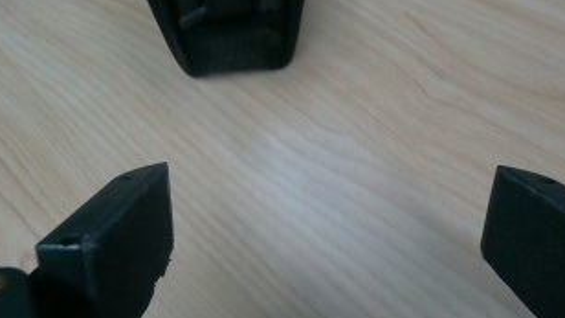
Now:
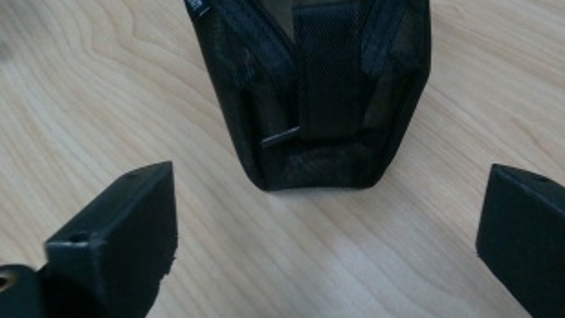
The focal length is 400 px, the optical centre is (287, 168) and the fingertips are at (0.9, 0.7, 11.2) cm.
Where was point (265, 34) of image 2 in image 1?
out of view
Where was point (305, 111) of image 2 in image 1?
out of view
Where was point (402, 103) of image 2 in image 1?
out of view
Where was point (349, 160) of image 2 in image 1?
[259, 43]
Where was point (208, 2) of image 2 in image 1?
out of view
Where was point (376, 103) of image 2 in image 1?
out of view
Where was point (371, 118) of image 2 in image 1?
out of view
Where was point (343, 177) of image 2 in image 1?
[258, 59]
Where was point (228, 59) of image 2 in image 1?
out of view
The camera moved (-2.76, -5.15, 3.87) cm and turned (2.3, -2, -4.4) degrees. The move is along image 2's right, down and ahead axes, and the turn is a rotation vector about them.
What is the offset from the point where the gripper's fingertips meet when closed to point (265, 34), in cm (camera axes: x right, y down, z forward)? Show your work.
Match in image 1: out of view, so can't triangulate
Estimated depth ~ 12.5 cm
Right of the camera = (x - centre x) * depth / focal length = (265 - 287) * 12.5 / 400 = -0.7 cm
Down from the camera = (y - centre y) * depth / focal length = (34 - 168) * 12.5 / 400 = -4.2 cm
From the fingertips = (right, down, depth) - fingertips = (-0.7, -4.2, 12.5) - (0.9, 0.7, 11.2) = (-1.6, -4.9, 1.3) cm
Is that point where the fingertips would close? no
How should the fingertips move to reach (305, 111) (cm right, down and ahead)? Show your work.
Match in image 1: out of view, so can't triangulate
Estimated depth ~ 12.7 cm
Right of the camera = (x - centre x) * depth / focal length = (305 - 287) * 12.7 / 400 = 0.6 cm
Down from the camera = (y - centre y) * depth / focal length = (111 - 168) * 12.7 / 400 = -1.8 cm
From the fingertips = (right, down, depth) - fingertips = (0.6, -1.8, 12.7) - (0.9, 0.7, 11.2) = (-0.3, -2.5, 1.5) cm
Is that point where the fingertips would close? no
